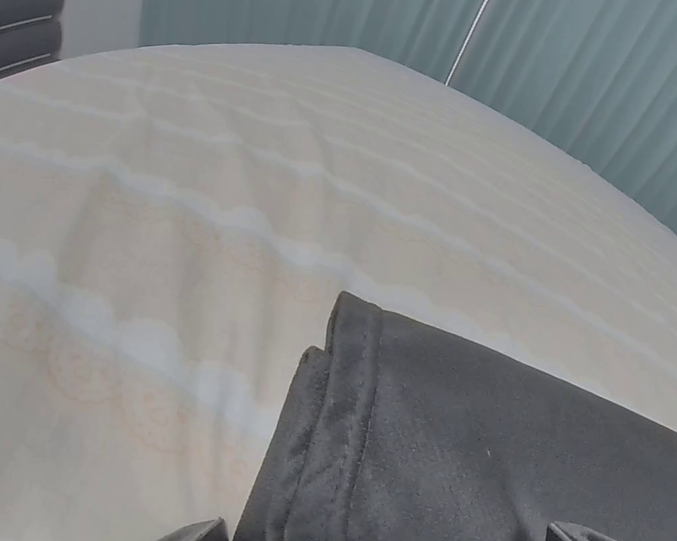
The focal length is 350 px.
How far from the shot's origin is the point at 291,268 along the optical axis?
0.148 meters

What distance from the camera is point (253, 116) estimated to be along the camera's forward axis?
283 millimetres

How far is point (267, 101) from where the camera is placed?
331mm

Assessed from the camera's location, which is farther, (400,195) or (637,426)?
(400,195)

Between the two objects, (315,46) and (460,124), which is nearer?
(460,124)

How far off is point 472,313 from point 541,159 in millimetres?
640

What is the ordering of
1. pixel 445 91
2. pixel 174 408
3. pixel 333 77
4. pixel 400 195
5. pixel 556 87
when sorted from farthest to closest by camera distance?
pixel 556 87, pixel 445 91, pixel 333 77, pixel 400 195, pixel 174 408

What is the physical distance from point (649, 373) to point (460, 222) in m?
0.172

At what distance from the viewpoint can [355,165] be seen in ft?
0.832

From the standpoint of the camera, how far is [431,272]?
0.576 ft

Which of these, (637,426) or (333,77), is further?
(333,77)

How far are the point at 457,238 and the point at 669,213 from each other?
1.837 metres

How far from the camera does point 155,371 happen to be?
0.098 meters

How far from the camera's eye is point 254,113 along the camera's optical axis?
0.952ft

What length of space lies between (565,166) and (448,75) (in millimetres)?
850

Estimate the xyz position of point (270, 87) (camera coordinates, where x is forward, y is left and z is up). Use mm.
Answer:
(381, 77, 205)

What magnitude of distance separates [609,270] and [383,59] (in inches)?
43.34

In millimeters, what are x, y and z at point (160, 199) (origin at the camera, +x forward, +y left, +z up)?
(166, 86, 37)

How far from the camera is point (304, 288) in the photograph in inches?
5.57

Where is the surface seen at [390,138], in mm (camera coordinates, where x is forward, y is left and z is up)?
(338, -47, 129)

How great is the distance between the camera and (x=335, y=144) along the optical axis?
10.94 inches

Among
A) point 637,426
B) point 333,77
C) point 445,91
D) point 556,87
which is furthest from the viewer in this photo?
point 556,87

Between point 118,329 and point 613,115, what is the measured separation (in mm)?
1755
